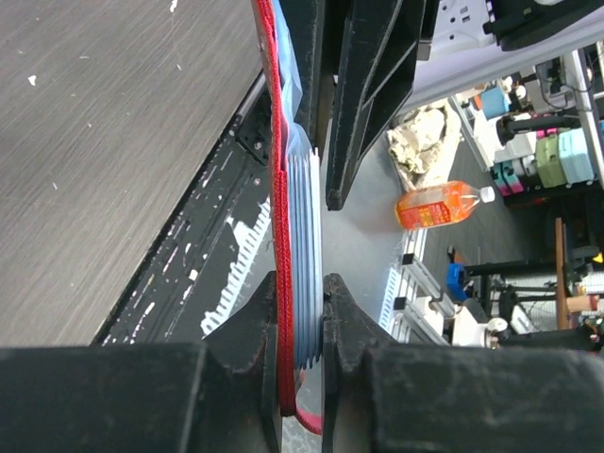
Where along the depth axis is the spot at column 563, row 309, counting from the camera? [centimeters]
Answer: 262.3cm
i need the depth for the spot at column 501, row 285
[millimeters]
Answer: 4031mm
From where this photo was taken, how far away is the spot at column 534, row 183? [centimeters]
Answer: 467.5cm
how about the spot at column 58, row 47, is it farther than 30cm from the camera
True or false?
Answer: True
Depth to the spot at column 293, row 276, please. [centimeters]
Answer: 9.9cm
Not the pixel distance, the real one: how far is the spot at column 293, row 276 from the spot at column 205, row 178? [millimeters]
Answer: 467mm
